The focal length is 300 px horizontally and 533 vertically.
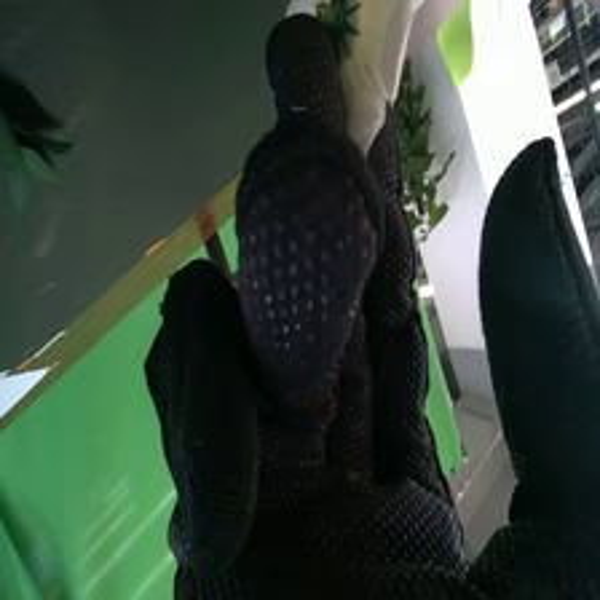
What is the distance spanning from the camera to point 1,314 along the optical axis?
17.0cm

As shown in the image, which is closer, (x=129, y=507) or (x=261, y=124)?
(x=261, y=124)

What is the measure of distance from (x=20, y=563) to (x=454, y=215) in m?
3.152

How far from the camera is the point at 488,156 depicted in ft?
7.673

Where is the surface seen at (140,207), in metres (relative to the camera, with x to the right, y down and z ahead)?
(-0.107, -0.033, 0.199)

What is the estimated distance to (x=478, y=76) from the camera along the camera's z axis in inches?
87.70

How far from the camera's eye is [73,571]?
3.578 ft

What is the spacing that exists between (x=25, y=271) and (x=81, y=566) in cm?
128.1

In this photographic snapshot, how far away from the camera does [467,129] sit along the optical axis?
8.268ft

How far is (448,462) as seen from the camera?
4.862 feet

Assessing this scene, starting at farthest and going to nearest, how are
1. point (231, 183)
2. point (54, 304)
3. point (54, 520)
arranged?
point (54, 520) > point (231, 183) > point (54, 304)

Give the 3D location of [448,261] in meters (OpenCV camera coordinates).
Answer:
(1.473, -0.208, 3.044)

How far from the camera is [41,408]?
3.503 ft

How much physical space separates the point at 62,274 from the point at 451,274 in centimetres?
334.3

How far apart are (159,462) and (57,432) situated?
1.146 ft

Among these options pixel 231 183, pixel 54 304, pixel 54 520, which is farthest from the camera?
pixel 54 520

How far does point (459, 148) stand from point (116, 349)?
2.671 meters

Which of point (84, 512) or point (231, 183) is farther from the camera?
point (84, 512)

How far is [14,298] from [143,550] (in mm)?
1213

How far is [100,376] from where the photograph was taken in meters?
1.119

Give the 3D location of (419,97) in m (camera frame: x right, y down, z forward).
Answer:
(1.040, -1.006, 2.692)

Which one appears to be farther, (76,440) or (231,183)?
(76,440)

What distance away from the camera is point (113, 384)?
113.2cm
